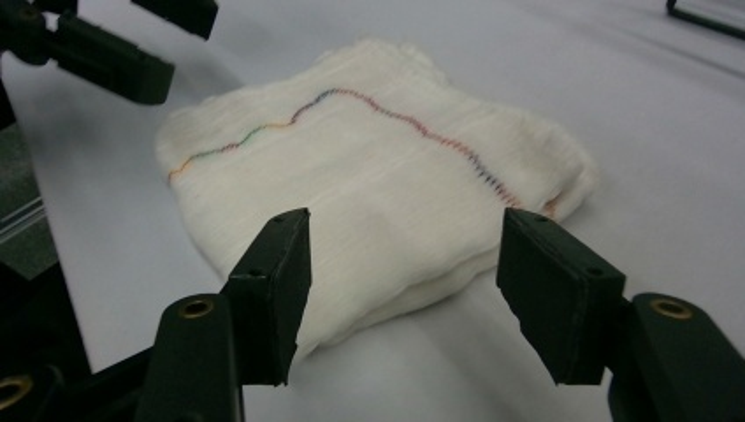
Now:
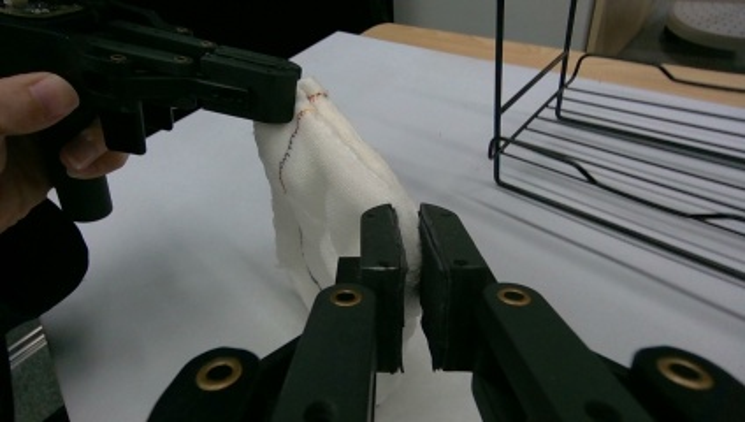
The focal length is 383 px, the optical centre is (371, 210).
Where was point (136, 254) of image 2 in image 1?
hidden
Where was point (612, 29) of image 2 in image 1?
out of view
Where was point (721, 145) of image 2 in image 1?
out of view
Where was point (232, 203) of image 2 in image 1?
[274, 19]
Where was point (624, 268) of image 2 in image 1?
out of view
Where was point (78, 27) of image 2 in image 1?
out of view
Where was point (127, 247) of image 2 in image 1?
hidden
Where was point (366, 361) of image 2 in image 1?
on the gripper
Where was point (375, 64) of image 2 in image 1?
out of view
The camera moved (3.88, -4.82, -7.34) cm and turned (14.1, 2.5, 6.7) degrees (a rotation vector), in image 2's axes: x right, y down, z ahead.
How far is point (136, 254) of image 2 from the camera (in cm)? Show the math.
Match in image 1: hidden, so can't triangulate
Depth by eye: about 33.1 cm
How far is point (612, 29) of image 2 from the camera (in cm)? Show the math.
Match in image 1: out of view, so can't triangulate
Depth by eye: about 138.5 cm
